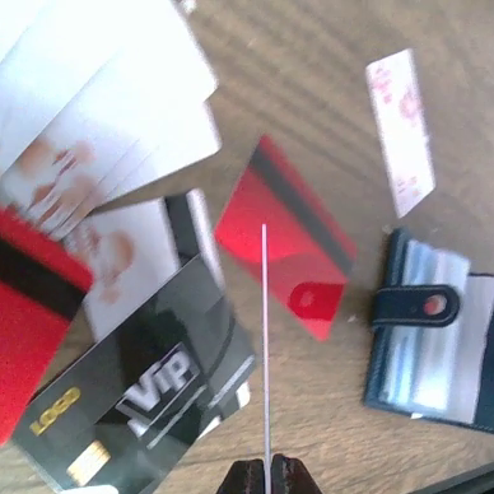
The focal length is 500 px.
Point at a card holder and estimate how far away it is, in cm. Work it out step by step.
Location: (493, 378)
Endpoints: (453, 423), (485, 274)
Span in the image = √((485 - 453)² + (423 - 274)²) = 152 px
Physical span ≈ 9.8 cm
Distance = focal length × physical span / span in the image = 500 × 9.8 / 152 = 32.2 cm
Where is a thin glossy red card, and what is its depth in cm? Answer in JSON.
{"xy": [312, 257], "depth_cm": 22.9}
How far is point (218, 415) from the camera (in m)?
0.188
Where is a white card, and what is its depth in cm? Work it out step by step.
Location: (391, 77)
Endpoints: (387, 57), (416, 204)
Span in the image = √((416 - 387)² + (204 - 57)²) = 150 px
Physical span ≈ 8.4 cm
Distance = focal length × physical span / span in the image = 500 × 8.4 / 150 = 28.0 cm
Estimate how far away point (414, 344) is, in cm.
28.2
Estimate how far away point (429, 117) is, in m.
0.316
